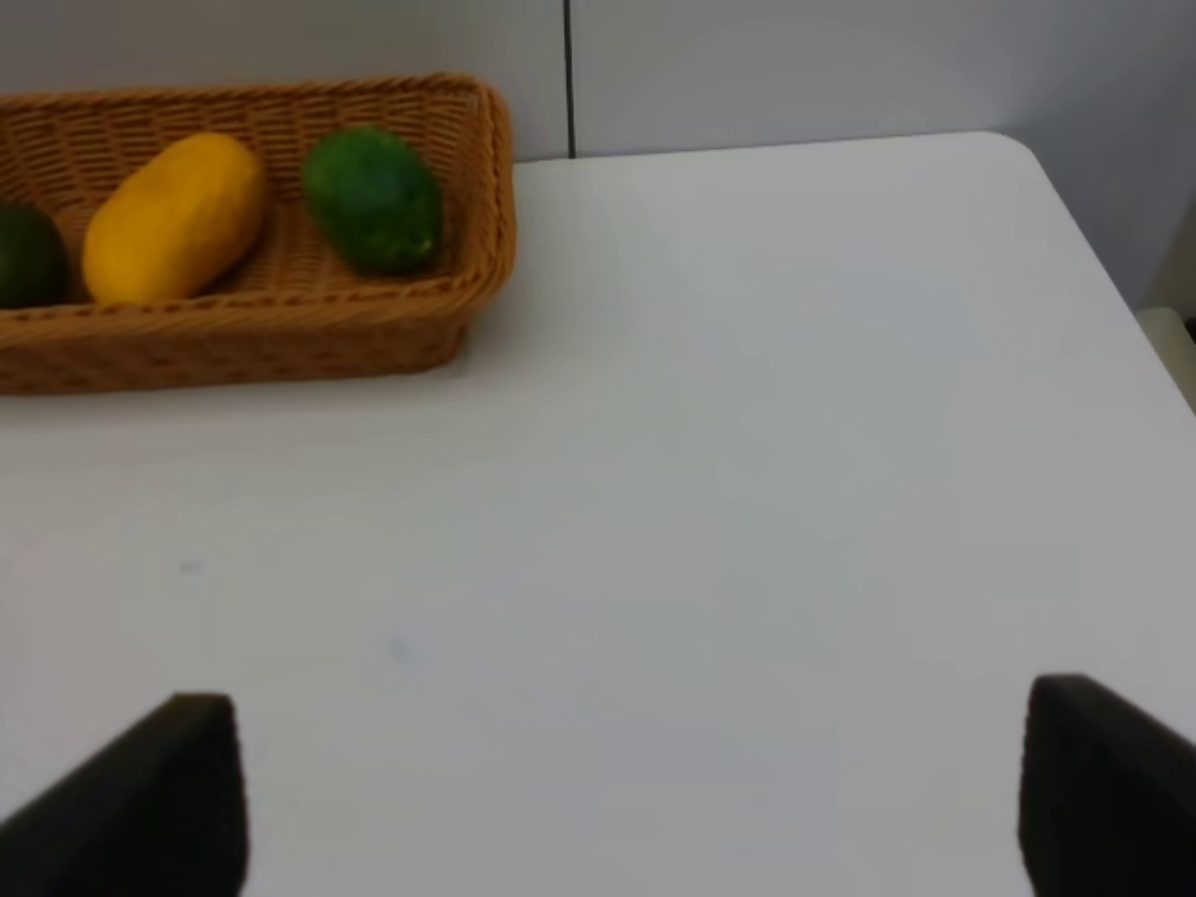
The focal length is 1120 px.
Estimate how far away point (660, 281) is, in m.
0.598
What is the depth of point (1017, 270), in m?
0.598
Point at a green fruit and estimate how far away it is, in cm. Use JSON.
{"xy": [376, 197], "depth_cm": 55.9}
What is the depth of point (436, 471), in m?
0.504
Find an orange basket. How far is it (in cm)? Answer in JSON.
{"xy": [245, 344], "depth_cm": 51.4}
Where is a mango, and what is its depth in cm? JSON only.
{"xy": [174, 213], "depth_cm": 55.4}
